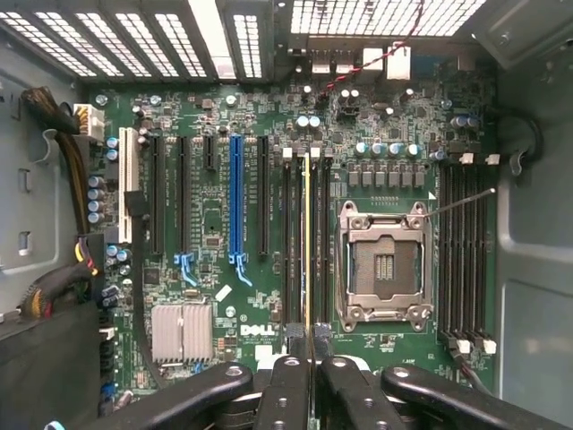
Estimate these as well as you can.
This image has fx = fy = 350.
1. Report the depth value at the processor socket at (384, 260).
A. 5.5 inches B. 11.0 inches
B
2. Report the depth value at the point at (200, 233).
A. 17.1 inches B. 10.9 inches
B
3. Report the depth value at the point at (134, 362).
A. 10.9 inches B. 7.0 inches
A
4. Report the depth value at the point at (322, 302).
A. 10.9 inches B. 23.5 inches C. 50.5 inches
A
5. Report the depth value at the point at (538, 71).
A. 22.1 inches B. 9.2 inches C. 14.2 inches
B
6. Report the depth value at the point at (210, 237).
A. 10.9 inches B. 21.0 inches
A
